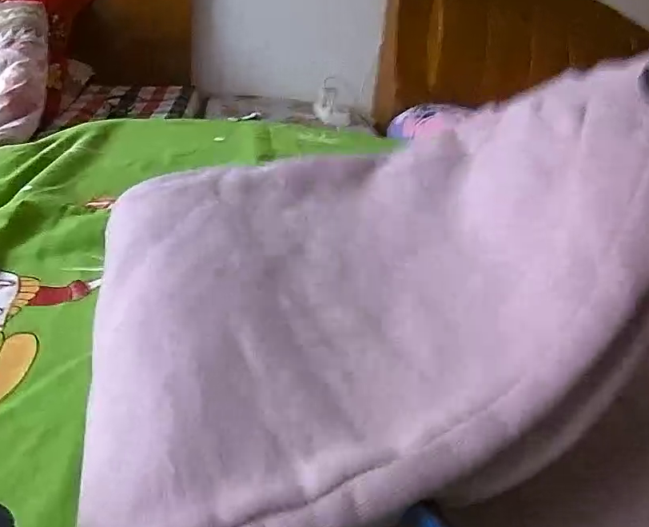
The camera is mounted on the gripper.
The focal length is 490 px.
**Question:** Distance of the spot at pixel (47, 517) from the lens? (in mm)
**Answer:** Roughly 119 millimeters from the viewpoint.

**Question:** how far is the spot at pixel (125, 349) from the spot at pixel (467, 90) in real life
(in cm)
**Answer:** Best guess: 159 centimeters.

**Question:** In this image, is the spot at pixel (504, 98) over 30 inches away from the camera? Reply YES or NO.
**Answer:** YES

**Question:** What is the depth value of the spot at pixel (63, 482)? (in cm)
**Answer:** Estimated at 13 centimeters.

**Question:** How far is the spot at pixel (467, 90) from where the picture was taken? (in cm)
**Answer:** About 151 centimeters.

